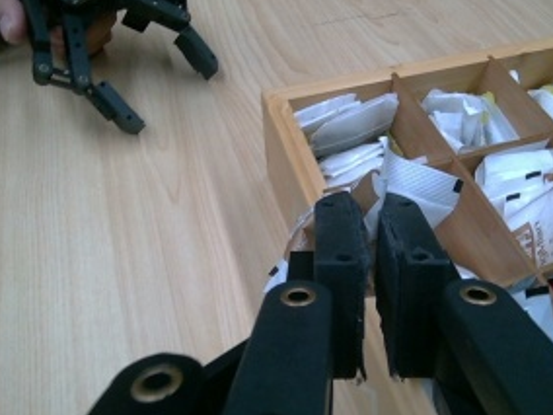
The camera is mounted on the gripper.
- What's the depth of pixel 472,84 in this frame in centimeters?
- 26.6 cm.
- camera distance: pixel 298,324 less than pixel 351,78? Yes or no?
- Yes.
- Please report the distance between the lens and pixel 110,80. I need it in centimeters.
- 36.6 cm.
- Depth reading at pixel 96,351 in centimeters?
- 23.8 cm.
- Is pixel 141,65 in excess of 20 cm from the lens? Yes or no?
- Yes.
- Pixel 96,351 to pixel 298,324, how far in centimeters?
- 20.8 cm.
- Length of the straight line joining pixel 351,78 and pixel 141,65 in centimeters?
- 21.4 cm.
